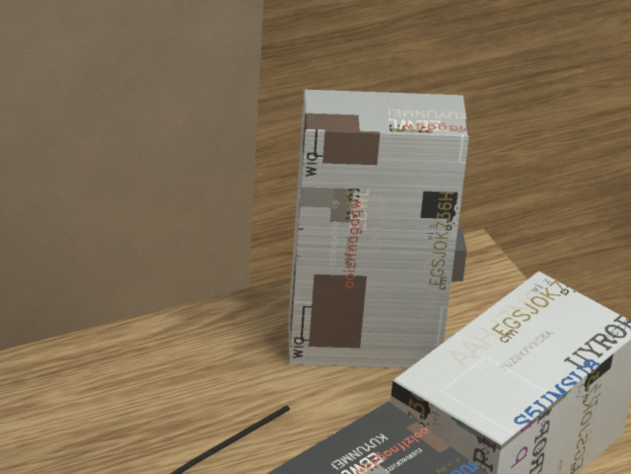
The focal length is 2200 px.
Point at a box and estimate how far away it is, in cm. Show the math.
Location: (375, 226)
Edges: (294, 224), (456, 235)
Apparent size = √((456 - 294)² + (235 - 224)²) = 162 px
Real size ≈ 8.9 cm
Distance = focal length × real size / apparent size = 2200 × 8.9 / 162 = 120.9 cm
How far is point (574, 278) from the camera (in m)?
2.51
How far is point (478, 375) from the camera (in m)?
1.15
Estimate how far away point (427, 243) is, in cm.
121.6
